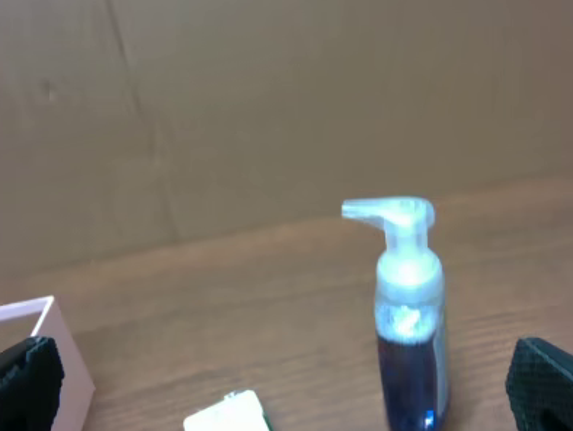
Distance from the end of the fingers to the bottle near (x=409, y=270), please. 21.8 cm
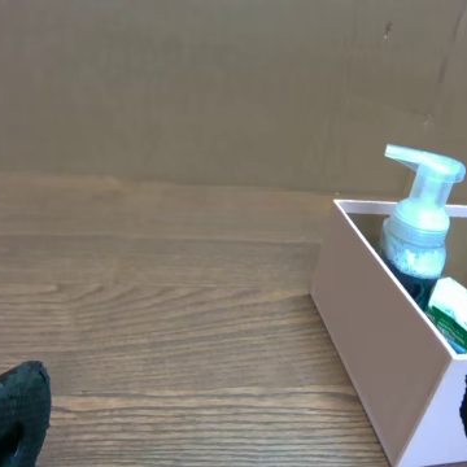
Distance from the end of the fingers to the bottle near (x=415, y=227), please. 23.5 cm
